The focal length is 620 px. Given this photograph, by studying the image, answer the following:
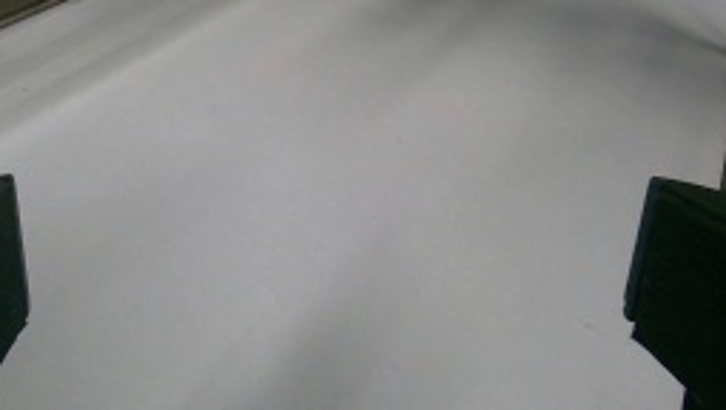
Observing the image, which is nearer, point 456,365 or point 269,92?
point 456,365

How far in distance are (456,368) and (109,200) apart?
11.2 cm

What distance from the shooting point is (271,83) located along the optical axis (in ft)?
0.761

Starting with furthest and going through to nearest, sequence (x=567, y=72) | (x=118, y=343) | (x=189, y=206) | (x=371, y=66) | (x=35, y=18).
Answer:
(x=567, y=72), (x=371, y=66), (x=35, y=18), (x=189, y=206), (x=118, y=343)

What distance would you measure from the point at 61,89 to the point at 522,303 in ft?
0.547

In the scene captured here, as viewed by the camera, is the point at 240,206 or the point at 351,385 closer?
the point at 351,385

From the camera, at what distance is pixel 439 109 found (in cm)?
25.9

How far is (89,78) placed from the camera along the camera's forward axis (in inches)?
7.86

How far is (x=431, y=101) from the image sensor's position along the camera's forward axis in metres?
0.261

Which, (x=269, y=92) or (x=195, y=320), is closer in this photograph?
(x=195, y=320)

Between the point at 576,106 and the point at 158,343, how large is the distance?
222mm

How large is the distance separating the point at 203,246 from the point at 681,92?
278 mm

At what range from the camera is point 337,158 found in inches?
8.68

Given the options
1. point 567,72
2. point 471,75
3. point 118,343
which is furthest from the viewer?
point 567,72

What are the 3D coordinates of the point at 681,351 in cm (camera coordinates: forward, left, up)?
(7.8, -3.6, -1.7)

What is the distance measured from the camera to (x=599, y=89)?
316 mm

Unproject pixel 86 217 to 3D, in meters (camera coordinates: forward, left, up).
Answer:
(0.168, 0.079, -0.004)

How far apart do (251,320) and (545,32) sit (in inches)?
9.43

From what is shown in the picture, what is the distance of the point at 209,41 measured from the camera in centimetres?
23.4

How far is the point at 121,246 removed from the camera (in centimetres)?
16.7

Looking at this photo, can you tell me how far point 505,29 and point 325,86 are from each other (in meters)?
0.123

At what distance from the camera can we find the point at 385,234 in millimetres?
207

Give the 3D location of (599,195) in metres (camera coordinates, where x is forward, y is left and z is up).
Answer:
(0.262, -0.092, 0.005)
